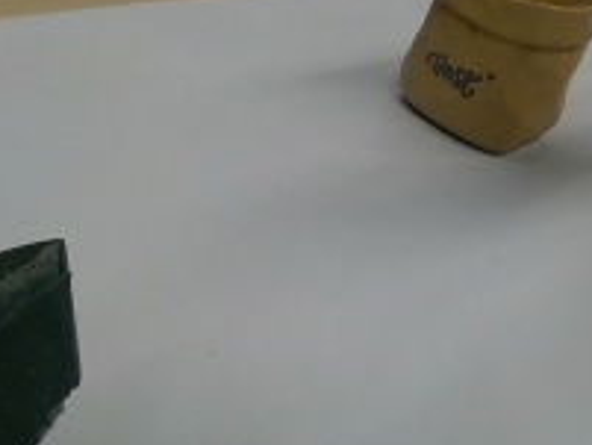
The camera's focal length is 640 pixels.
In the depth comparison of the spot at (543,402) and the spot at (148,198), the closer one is the spot at (543,402).
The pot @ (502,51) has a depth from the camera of 29 centimetres.
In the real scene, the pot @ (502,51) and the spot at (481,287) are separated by 11 centimetres, point to point.
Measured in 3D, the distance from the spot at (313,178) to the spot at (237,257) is 6 centimetres.
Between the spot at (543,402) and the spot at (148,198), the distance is 16 centimetres.
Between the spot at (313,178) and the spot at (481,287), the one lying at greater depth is the spot at (313,178).
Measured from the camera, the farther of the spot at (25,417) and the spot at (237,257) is the spot at (237,257).
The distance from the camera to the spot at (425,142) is 32 centimetres.
